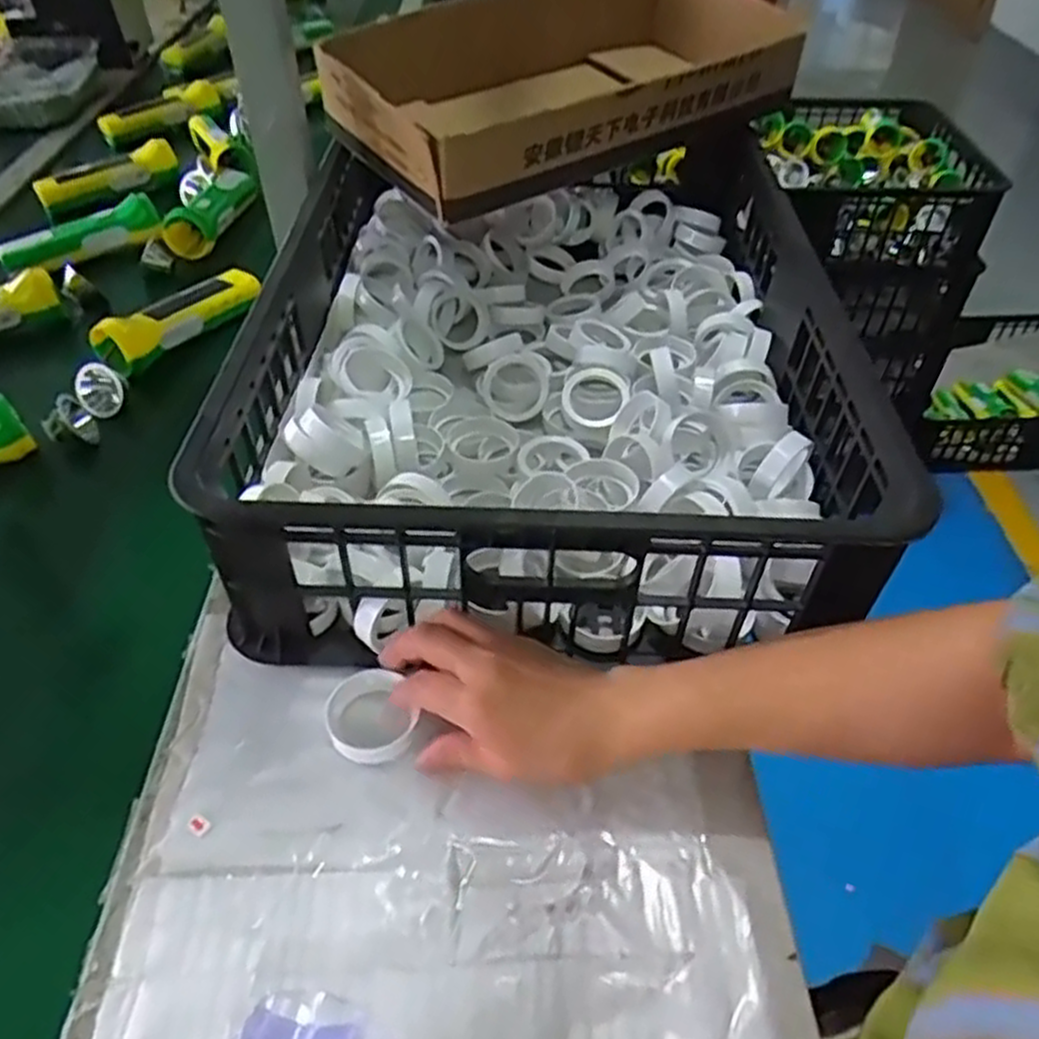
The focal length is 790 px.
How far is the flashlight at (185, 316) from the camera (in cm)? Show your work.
Edge pixels: (98, 357), (256, 277)
True size ≈ 16.5 cm
Size in pixels = √((256 − 98)² + (357 − 277)²) = 177 px
Depth = focal length × true size / size in pixels = 790 × 16.5 / 177 = 73.6 cm
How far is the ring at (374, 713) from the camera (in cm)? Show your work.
Edge pixels: (374, 669), (374, 765)
True size ≈ 5.6 cm
Size in pixels = 765 − 669 = 96 px
Depth = focal length × true size / size in pixels = 790 × 5.6 / 96 = 46.1 cm
